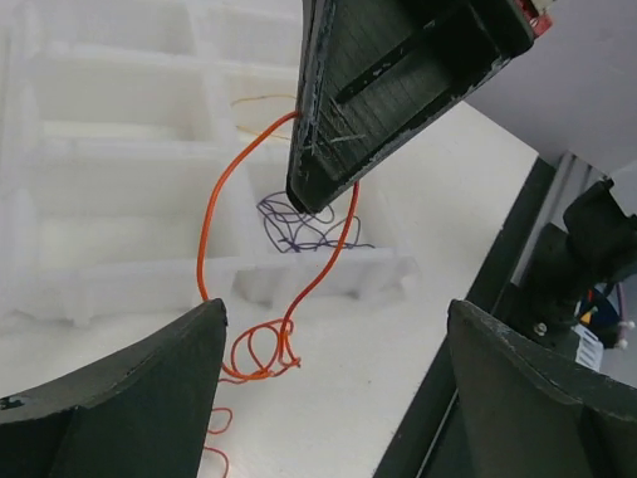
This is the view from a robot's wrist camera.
Quick one: point (76, 150) or point (359, 91), which is farther out from the camera?
That's point (76, 150).
Quick one: point (29, 204) or point (81, 418), which is farther out from the camera?
That's point (29, 204).
Quick one: point (617, 147) or point (58, 172), which is farther out from the camera?
That's point (617, 147).
depth from camera for point (361, 399)
It's 42.2 centimeters away.
Could you work out the distance between point (361, 399) and point (29, 204)?
approx 31.2 centimeters
Give an estimate of the distance between point (81, 418) and point (359, 91).
It comes to 12.4 centimeters.
